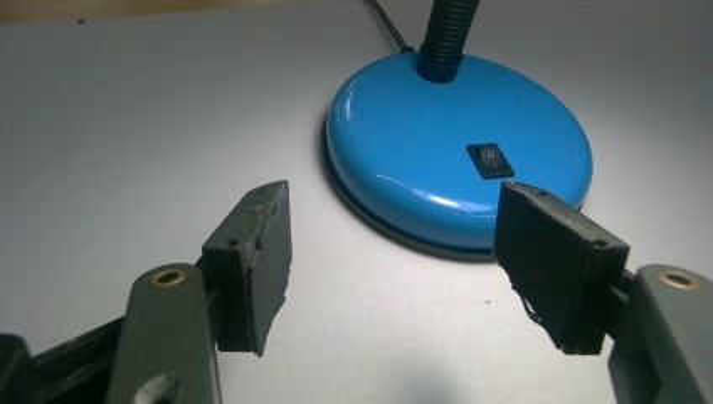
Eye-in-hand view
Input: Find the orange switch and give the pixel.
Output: I'd need a view that shows the orange switch, and this one doesn't.
